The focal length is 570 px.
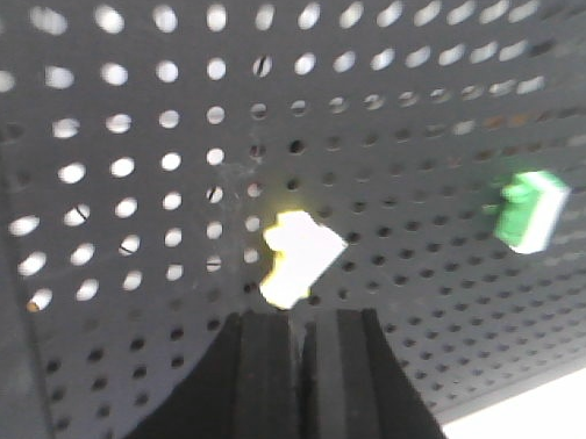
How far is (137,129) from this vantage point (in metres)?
0.192

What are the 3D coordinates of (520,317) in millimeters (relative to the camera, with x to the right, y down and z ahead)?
(139, 60, 352)

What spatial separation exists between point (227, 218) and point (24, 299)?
0.077m

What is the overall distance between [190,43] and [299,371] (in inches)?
5.00

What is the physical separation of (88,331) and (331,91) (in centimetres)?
13.1

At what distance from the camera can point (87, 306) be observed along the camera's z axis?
0.714 ft

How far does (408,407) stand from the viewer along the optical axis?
8.3 centimetres

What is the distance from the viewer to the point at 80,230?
20.2cm

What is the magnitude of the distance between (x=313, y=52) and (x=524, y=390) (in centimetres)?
31.2

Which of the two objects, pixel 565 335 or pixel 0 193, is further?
pixel 565 335

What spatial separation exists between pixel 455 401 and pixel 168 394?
198 mm

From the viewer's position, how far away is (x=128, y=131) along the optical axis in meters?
0.191

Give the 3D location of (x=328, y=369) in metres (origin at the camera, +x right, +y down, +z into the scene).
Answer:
(0.006, 0.024, 0.091)

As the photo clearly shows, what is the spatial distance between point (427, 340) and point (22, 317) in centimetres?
20.8

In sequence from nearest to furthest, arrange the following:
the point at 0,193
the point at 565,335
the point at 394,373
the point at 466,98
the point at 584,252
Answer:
the point at 394,373, the point at 0,193, the point at 466,98, the point at 584,252, the point at 565,335

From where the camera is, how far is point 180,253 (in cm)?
22.3

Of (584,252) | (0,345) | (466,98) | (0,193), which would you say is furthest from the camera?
(584,252)

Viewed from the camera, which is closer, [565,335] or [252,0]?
[252,0]

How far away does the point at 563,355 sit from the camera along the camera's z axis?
1.329 feet

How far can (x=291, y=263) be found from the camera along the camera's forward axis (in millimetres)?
231

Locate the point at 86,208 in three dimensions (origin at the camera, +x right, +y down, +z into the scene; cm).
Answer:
(-7.1, -0.4, 19.9)

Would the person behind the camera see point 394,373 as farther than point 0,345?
No

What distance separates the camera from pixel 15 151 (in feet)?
0.591
